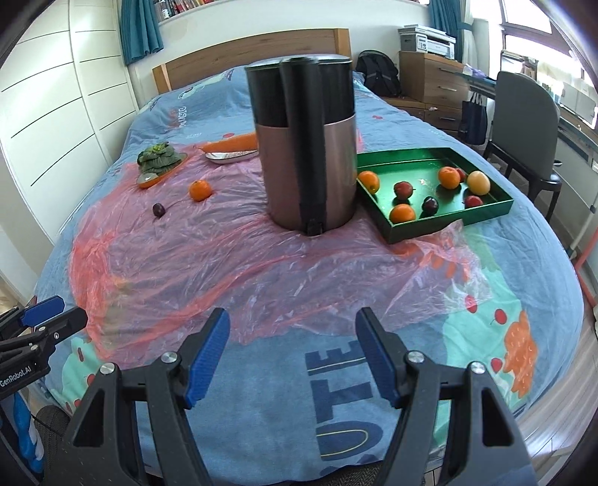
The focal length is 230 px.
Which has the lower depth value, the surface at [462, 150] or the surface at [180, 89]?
The surface at [462, 150].
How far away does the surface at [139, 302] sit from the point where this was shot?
26.8 cm.
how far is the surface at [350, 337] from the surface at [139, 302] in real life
27.9 cm.
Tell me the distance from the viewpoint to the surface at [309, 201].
22.2 cm.
